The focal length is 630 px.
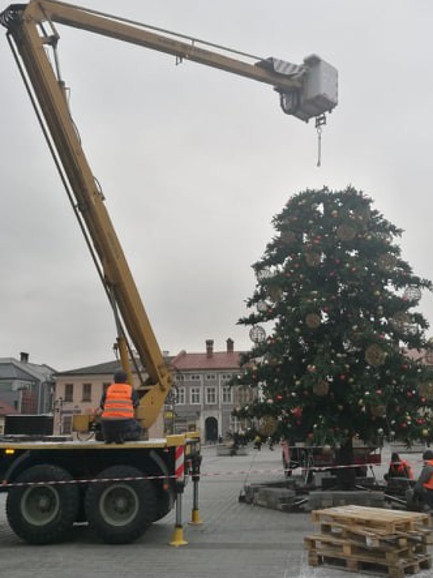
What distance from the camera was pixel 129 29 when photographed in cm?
1222

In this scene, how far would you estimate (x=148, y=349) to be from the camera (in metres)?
11.9

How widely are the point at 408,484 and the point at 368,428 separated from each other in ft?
5.69

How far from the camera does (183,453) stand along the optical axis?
10.2 metres

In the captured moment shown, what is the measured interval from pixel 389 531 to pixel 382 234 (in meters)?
8.34

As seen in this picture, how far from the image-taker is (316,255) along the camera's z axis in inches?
557

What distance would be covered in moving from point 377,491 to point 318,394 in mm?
2585

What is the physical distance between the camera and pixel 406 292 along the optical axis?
14.4m

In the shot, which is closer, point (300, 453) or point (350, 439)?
point (350, 439)

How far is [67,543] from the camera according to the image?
1028 cm

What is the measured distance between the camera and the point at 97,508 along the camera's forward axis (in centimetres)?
1004

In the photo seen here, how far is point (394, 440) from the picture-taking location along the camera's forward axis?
536 inches

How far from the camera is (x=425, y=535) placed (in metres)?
8.33

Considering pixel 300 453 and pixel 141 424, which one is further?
pixel 300 453

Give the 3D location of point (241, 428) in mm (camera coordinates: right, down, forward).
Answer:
(586, 3194, 14633)

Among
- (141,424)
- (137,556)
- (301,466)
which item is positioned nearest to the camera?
(137,556)

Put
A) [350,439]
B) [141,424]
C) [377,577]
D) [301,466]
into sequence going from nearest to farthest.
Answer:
[377,577], [141,424], [350,439], [301,466]

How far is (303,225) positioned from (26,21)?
745 centimetres

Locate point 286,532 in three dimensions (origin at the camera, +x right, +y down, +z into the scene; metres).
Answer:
(1.18, 4.12, 10.89)

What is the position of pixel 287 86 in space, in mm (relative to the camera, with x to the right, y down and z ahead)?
(1506, -4279, 13087)

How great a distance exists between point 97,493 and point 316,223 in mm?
7918

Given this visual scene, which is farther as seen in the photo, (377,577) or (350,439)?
(350,439)

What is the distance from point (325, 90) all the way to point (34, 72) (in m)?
5.71
